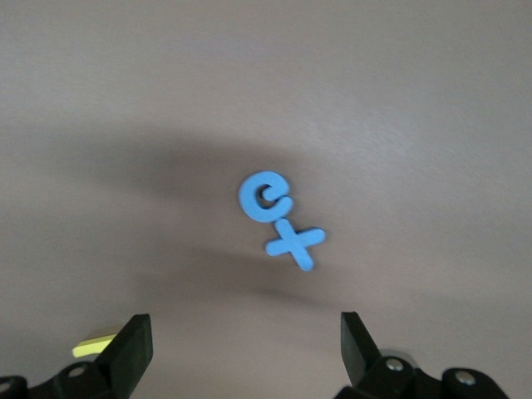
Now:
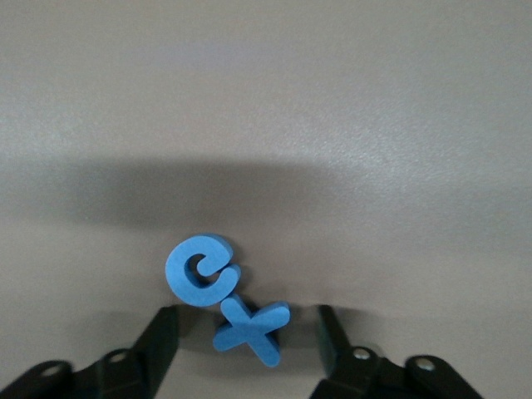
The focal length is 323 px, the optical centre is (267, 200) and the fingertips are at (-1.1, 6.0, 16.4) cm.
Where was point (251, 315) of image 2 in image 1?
[296, 233]
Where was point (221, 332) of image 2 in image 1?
[272, 243]
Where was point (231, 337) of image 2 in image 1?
[280, 246]
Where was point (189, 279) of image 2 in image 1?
[256, 202]
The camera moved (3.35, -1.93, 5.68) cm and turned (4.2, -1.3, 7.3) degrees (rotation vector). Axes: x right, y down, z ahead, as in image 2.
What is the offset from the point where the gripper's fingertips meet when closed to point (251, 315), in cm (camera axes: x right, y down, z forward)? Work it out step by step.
Same point in image 1: (296, 233)
Lens distortion: small
Corrected for the turn = (296, 233) rotated by (-4.2, 1.3, -7.3) degrees = (309, 253)
Shift in y = 253 - 315 = -62 px
Pixels from centre = 253 - 200 = 53 px
Depth = (focal length * move down - pixels from centre * move ahead) / shift = (323 * (-1.93) - 53 * 5.68) / (-62) = (-623.39 - 301.04) / (-62) = -924.43 / (-62) = 14.9 cm
Right of the camera = (x - centre x) * depth / focal length = (251 - 267) * 14.9 / 323 = -0.7 cm
Down from the camera = (y - centre y) * depth / focal length = (315 - 200) * 14.9 / 323 = 5.3 cm
From the fingertips = (right, down, depth) - fingertips = (-0.7, 5.3, 14.9) - (-1.1, 6.0, 16.4) = (0.4, -0.7, -1.5) cm
Between the fingers? yes
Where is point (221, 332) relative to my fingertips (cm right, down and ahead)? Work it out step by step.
Same point in image 1: (272, 243)
Lens distortion: small
Corrected for the turn = (272, 243) rotated by (-4.2, 1.3, -7.3) degrees = (286, 266)
Shift in y = 266 - 332 = -66 px
Pixels from centre = 266 - 200 = 66 px
Depth = (focal length * move down - pixels from centre * move ahead) / shift = (323 * (-1.93) - 66 * 5.68) / (-66) = (-623.39 - 374.88) / (-66) = -998.27 / (-66) = 15.1 cm
Right of the camera = (x - centre x) * depth / focal length = (221 - 267) * 15.1 / 323 = -2.2 cm
Down from the camera = (y - centre y) * depth / focal length = (332 - 200) * 15.1 / 323 = 6.2 cm
From the fingertips = (right, down, depth) - fingertips = (-2.2, 6.2, 15.1) - (-1.1, 6.0, 16.4) = (-1.1, 0.2, -1.3) cm
Between the fingers? yes
